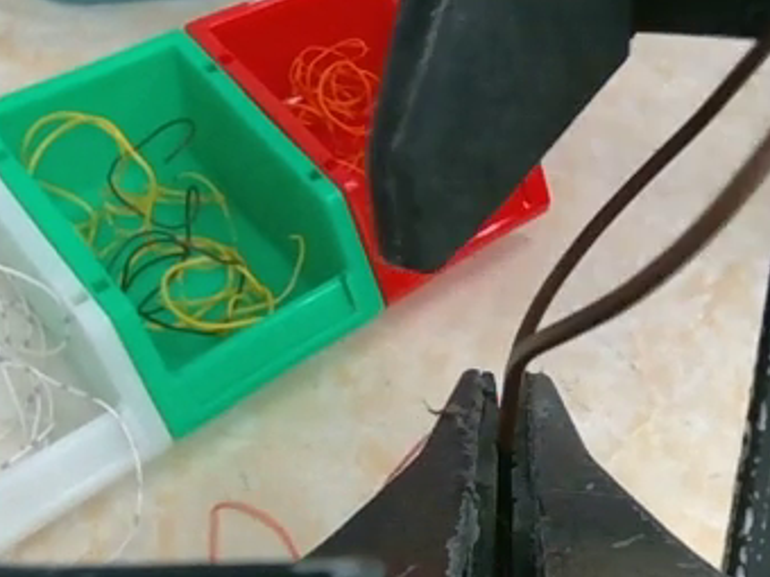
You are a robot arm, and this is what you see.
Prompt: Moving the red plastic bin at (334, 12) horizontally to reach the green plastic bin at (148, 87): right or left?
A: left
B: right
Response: A

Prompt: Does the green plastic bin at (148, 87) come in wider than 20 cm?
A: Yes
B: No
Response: B

